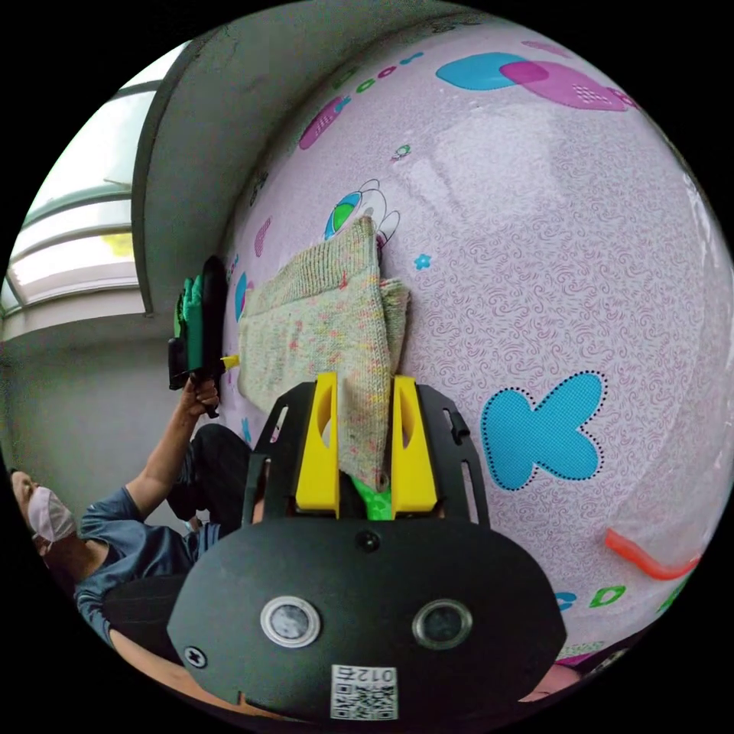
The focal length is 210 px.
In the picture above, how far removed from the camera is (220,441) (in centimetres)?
48.8

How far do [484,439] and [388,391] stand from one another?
2.89 inches

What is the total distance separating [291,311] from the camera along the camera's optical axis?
9.43 inches

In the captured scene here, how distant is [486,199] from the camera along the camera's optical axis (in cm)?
10.3

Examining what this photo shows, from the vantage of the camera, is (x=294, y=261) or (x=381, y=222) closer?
(x=381, y=222)

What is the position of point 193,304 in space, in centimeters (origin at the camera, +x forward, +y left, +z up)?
(54.8, 57.3, 22.9)

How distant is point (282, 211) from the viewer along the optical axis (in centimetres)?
29.6

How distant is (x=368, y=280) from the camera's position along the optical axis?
14.7cm

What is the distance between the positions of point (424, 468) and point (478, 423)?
0.264ft

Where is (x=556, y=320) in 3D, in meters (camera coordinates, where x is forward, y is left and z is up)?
(0.091, -0.108, 0.030)

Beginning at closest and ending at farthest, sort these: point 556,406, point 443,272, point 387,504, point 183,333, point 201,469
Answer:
point 556,406 < point 443,272 < point 387,504 < point 201,469 < point 183,333

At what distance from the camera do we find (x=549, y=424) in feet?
0.323

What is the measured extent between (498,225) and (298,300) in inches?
8.13

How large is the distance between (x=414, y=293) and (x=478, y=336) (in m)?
0.058

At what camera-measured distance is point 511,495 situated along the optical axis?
0.375 ft

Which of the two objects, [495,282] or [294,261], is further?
[294,261]

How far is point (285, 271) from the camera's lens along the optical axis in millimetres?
243

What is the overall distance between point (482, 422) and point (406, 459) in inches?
3.24

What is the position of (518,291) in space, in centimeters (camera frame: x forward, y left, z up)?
(10.4, -9.1, 4.9)

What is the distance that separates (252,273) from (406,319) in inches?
16.14

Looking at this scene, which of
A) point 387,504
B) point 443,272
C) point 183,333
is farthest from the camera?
point 183,333

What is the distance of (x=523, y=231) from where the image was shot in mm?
94
